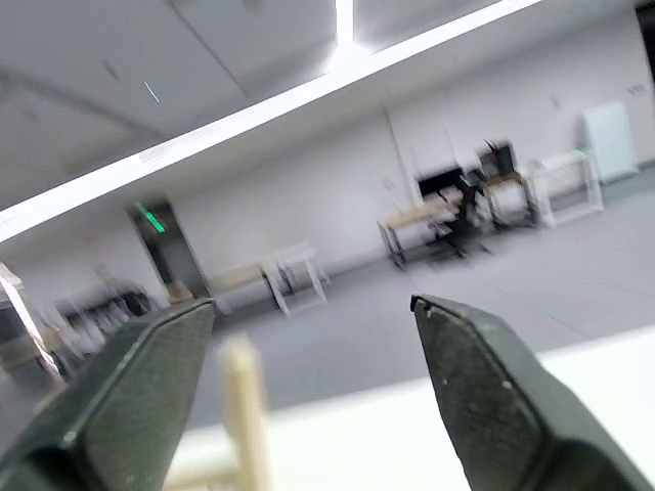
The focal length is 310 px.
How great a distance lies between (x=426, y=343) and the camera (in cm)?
9.3

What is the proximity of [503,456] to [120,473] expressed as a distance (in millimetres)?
73

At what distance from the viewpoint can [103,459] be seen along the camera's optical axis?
0.054 m

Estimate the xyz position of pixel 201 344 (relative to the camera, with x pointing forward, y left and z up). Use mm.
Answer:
(90, 35, -21)

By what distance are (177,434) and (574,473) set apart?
82 millimetres

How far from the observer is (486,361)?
6.4cm

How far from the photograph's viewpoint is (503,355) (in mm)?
62

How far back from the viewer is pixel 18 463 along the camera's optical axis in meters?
0.046

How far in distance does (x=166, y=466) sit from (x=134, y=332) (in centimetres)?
3.3

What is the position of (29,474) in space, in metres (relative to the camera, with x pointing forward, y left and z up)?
(0.046, 0.046, -0.031)

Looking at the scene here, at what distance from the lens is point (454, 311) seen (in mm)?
77

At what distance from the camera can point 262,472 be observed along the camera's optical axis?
23.6 centimetres

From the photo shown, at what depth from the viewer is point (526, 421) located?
5.4 centimetres

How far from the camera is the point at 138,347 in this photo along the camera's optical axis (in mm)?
64

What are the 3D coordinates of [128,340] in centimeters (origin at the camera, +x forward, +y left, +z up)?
(6.6, 4.1, -1.5)

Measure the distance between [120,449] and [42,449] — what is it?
1.4 cm
